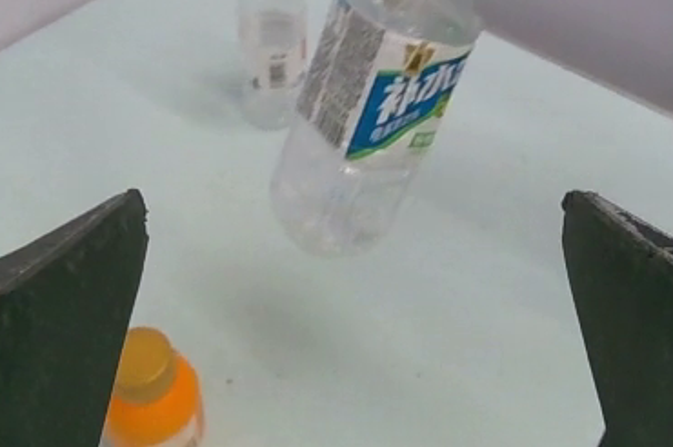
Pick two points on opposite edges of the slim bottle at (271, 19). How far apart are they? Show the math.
Physical size ≈ 5.9 cm
Opposite edges: (239, 19), (304, 19)
Size in the image = 304 - 239 = 65 px
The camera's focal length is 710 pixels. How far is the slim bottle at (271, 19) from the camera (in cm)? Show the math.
Depth = focal length * physical size / size in the image = 710 * 5.9 / 65 = 64.4 cm
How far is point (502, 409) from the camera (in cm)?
53.9
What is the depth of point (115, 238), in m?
0.130
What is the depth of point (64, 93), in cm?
73.1
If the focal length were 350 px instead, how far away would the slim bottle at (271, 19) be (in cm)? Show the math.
Depth = focal length * physical size / size in the image = 350 * 5.9 / 65 = 31.8 cm
